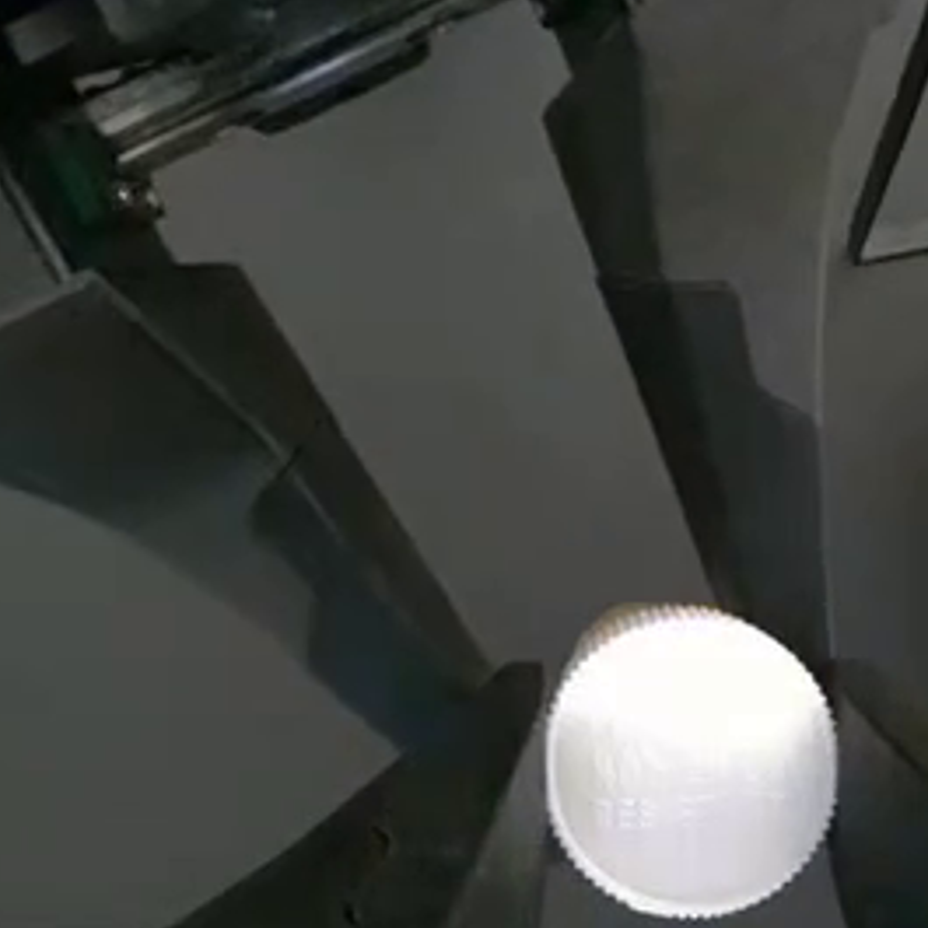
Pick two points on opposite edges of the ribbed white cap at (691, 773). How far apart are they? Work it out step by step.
True size ≈ 2.8 cm
Opposite edges: (691, 607), (691, 919)
Size in pixels = 919 - 607 = 312 px
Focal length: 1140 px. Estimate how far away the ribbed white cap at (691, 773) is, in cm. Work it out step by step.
Distance = focal length * true size / size in pixels = 1140 * 2.8 / 312 = 10.2 cm
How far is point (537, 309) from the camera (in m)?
0.386
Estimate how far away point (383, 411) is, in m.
0.383
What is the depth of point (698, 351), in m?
0.101
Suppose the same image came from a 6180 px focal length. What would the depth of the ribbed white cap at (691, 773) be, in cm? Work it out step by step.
Distance = focal length * true size / size in pixels = 6180 * 2.8 / 312 = 55.5 cm
